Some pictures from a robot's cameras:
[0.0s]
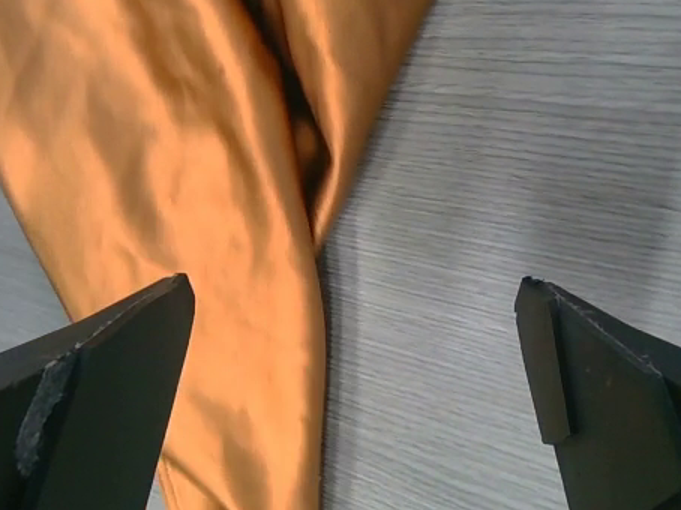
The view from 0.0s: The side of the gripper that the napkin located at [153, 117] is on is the left.
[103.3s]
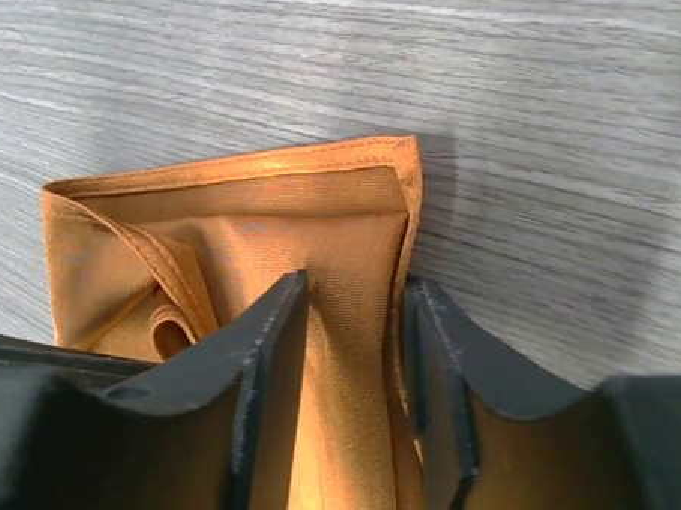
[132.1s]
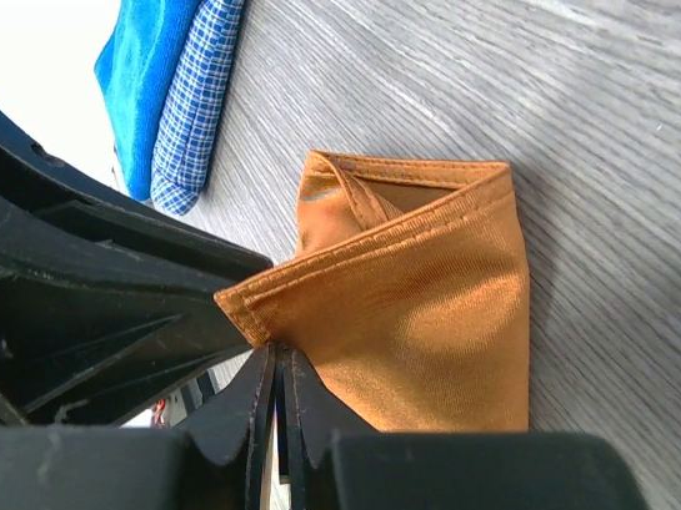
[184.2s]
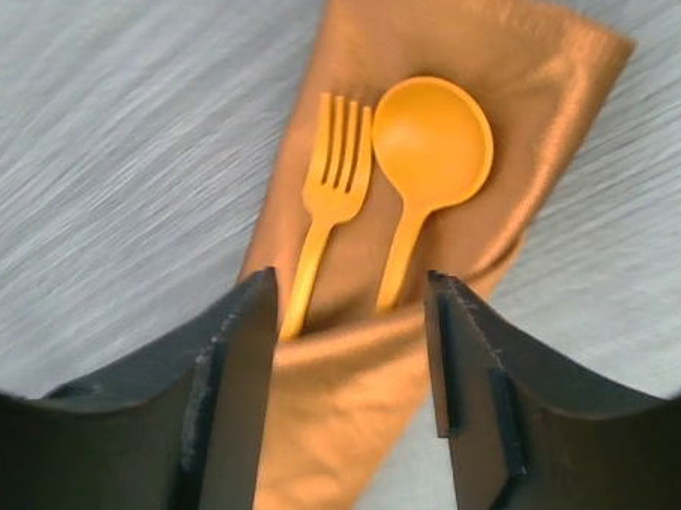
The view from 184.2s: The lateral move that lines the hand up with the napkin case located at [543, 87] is 54 mm to the right.
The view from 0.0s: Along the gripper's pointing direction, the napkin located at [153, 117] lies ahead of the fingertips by 116 mm.
